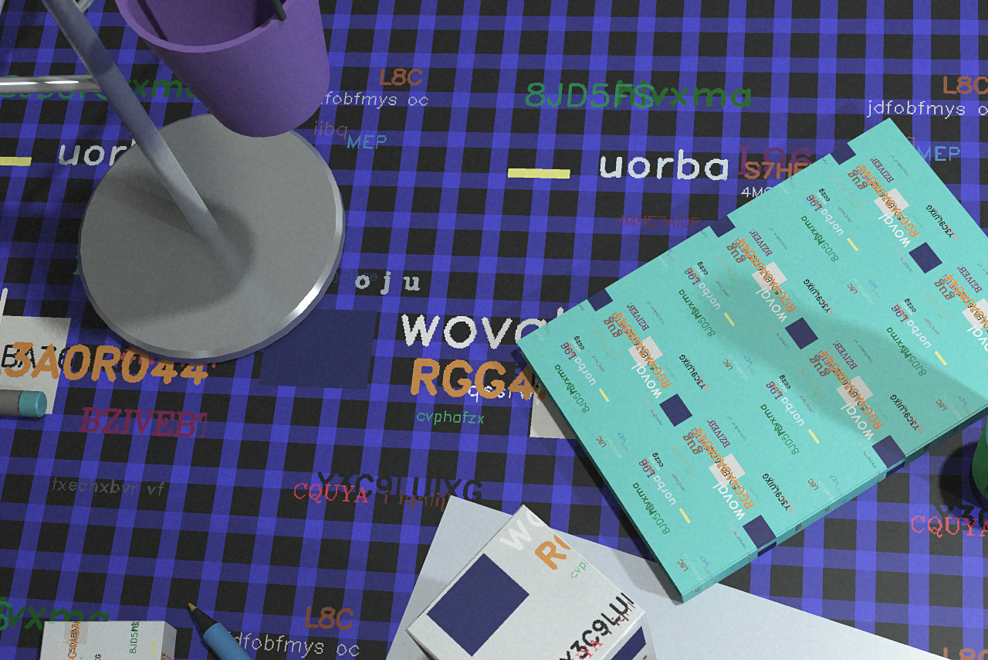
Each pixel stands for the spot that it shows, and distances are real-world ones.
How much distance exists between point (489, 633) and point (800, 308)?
1.020 ft

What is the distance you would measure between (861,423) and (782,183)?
0.14 meters

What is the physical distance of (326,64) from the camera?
76.4 cm

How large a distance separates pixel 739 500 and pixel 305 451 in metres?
0.23

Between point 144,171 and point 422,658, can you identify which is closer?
point 422,658

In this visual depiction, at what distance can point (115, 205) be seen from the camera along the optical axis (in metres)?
1.00

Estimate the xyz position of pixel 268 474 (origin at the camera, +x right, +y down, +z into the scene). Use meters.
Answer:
(-0.121, 0.078, 0.942)

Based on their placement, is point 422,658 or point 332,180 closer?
point 422,658

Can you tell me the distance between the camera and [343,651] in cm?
89.9

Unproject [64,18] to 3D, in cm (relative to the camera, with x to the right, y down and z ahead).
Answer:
(-19.1, -13.8, 77.9)

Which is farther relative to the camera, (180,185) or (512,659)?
(180,185)

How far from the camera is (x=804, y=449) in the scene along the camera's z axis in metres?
0.89

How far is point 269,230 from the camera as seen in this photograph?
3.226 feet

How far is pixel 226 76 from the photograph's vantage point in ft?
2.32

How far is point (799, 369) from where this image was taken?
907mm

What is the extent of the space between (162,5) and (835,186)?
38.8cm

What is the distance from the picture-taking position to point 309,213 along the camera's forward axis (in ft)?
3.23

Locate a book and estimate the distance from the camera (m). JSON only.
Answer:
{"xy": [778, 358], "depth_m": 0.911}
